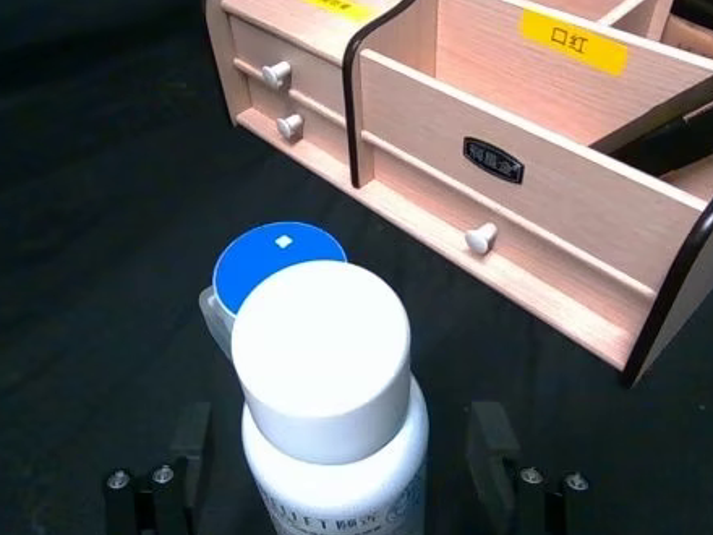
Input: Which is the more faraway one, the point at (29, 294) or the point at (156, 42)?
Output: the point at (156, 42)
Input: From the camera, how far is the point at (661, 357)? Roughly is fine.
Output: 28 centimetres
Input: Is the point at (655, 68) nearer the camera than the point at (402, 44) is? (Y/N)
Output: Y
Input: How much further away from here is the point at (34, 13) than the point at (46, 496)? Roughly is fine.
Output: 28 centimetres
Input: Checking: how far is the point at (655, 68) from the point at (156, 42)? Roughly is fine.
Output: 37 centimetres
